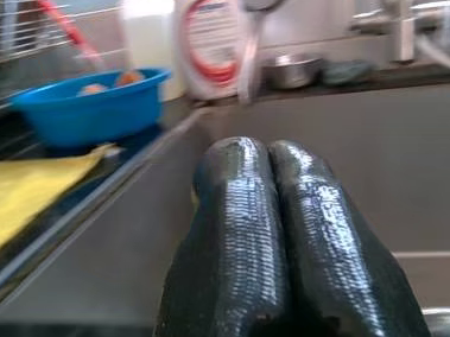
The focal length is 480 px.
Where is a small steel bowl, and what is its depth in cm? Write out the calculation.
Location: (287, 70)
Endpoints: (264, 74), (321, 69)
Apparent size = √((321 − 264)² + (74 − 69)²) = 57 px
Physical size ≈ 6.8 cm
Distance from the camera = focal length × physical size ÷ apparent size = 480 × 6.8 ÷ 57 = 57.3 cm
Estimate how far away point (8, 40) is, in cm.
55.2
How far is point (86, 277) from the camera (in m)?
0.316
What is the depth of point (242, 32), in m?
0.586
